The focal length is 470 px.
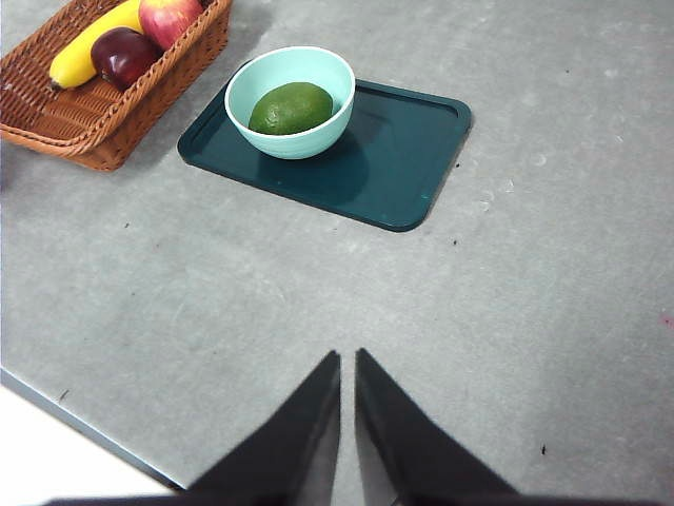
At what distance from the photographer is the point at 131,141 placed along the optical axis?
49.2cm

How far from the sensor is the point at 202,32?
50.6 centimetres

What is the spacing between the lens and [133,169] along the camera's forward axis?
488 mm

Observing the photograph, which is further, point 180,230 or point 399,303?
point 180,230

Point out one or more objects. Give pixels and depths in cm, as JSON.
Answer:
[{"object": "teal bowl", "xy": [316, 132], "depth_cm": 40.5}]

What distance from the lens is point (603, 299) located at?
1.161 feet

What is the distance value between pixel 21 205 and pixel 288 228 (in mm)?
281

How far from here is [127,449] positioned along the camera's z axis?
33.7cm

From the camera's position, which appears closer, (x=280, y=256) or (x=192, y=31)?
(x=280, y=256)

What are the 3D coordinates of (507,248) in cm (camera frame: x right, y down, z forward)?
(13.2, -0.3, 38.7)

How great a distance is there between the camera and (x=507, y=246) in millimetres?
389

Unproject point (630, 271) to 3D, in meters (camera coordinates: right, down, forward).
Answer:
(0.217, 0.015, 0.363)

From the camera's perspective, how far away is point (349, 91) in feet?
1.399

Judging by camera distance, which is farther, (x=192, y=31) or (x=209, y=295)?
(x=192, y=31)

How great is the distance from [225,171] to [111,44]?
18.9cm

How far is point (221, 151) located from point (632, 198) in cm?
38.0

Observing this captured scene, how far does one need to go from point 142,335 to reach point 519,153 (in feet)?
1.195

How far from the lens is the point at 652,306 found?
1.139 feet
